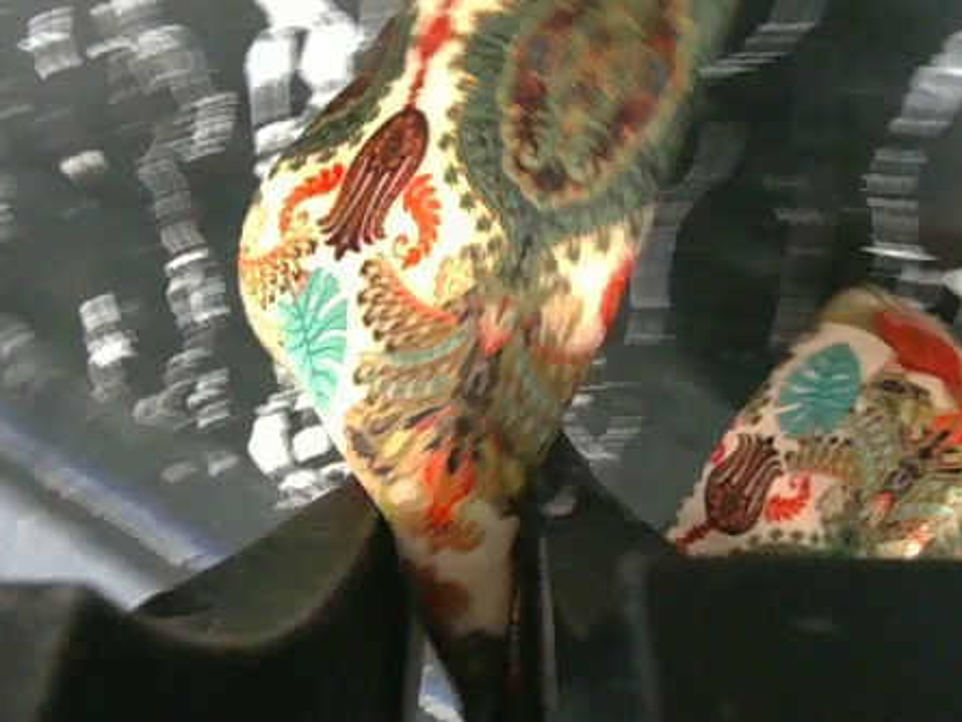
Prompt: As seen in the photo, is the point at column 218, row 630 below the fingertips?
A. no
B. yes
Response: B.

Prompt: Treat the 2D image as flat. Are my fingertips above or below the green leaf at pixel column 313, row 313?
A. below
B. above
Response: A.

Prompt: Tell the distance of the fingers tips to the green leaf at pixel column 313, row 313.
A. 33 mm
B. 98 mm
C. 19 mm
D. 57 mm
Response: D.

